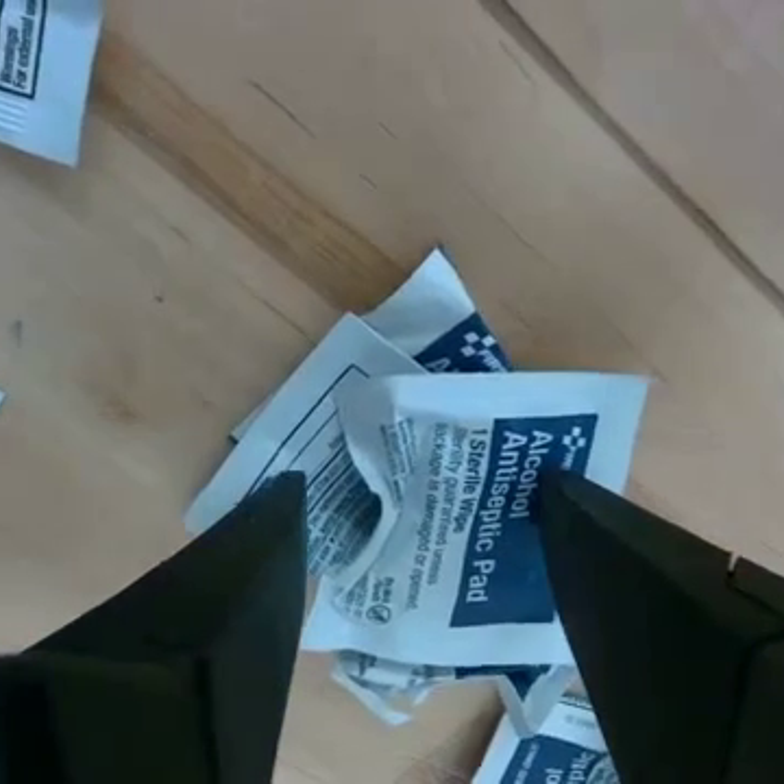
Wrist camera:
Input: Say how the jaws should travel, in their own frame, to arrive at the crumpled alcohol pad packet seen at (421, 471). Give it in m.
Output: 0.004 to the left, 0.009 up and 0.004 back
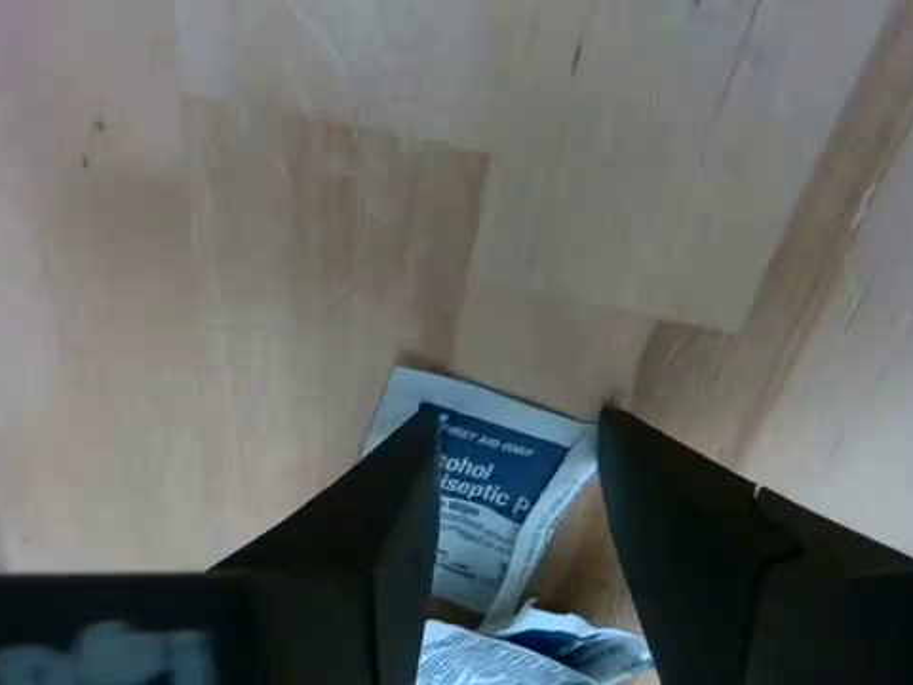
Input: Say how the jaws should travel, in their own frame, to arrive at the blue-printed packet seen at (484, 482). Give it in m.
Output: 0.009 to the left, 0.007 down and 0.000 forward
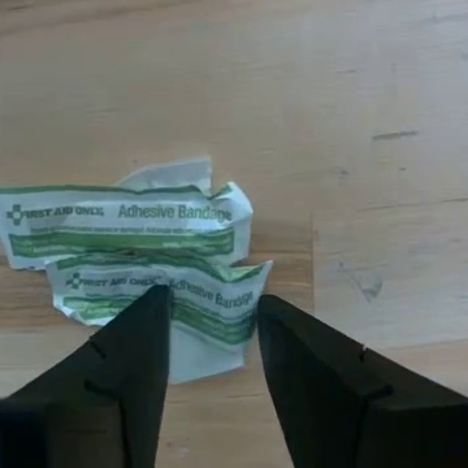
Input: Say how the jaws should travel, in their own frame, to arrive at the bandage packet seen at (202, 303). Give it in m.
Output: 0.003 to the left, 0.003 up and 0.002 back
